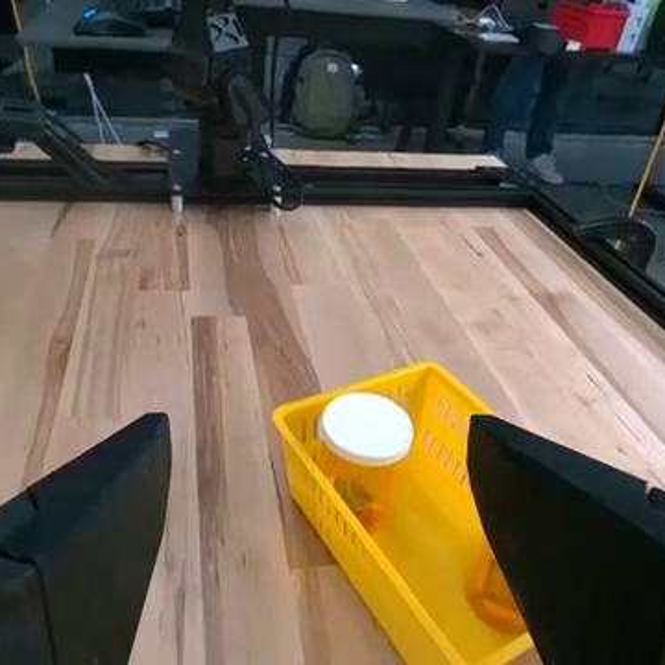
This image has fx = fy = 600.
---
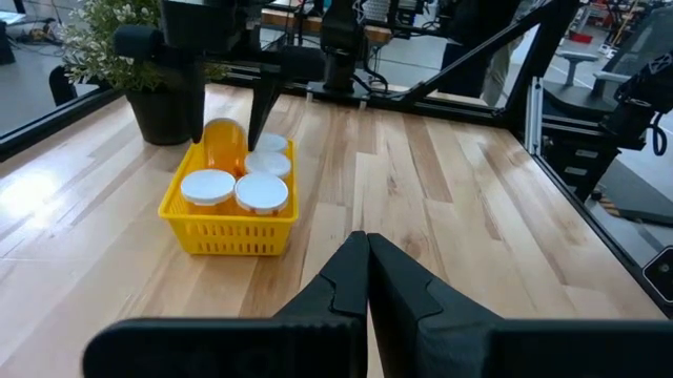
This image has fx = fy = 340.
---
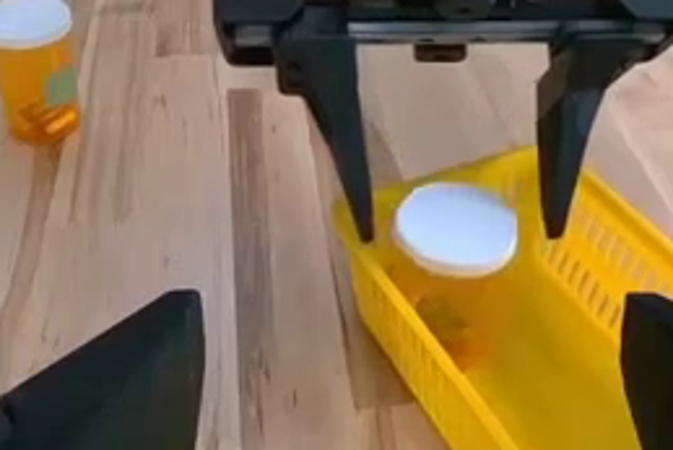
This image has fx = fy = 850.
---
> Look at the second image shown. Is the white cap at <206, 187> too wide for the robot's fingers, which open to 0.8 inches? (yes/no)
Yes
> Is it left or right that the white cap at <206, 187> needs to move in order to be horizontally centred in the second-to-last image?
right
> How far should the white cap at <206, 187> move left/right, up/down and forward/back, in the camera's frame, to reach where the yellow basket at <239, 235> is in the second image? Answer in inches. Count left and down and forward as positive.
-1.0, +1.7, +0.4
